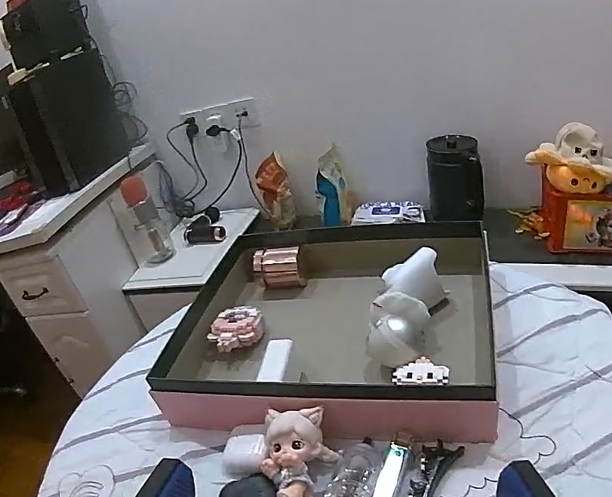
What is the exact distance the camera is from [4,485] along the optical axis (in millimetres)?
1258

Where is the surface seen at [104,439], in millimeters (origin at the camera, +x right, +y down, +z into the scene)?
(-197, 172, 388)

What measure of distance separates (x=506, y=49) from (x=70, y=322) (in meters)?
1.34

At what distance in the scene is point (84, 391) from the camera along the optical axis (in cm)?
135.7

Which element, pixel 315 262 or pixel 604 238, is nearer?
pixel 315 262

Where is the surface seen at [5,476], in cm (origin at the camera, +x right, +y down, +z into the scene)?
(-113.4, 75.5, 129.6)

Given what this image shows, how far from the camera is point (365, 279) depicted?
0.51 metres

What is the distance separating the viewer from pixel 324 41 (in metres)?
1.15

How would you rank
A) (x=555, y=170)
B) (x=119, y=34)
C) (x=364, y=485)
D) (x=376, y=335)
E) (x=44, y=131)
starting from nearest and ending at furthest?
1. (x=364, y=485)
2. (x=376, y=335)
3. (x=555, y=170)
4. (x=44, y=131)
5. (x=119, y=34)

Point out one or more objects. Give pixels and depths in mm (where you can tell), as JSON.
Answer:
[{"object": "white bar", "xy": [275, 359], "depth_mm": 374}, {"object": "orange toy box", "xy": [609, 214], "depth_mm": 911}, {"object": "clear case", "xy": [352, 486]}, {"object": "doll", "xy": [293, 452], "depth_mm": 298}, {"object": "white earbud case", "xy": [243, 453], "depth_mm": 326}, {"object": "copper cylinder", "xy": [278, 267], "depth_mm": 511}]

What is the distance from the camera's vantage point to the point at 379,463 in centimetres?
29.1

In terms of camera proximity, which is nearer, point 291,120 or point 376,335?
point 376,335

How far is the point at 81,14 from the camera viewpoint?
115.2cm

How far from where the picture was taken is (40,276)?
1.09m

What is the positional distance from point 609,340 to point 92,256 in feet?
3.87

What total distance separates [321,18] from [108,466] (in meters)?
1.12

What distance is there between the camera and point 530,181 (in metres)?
1.17

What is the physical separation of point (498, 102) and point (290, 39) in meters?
0.56
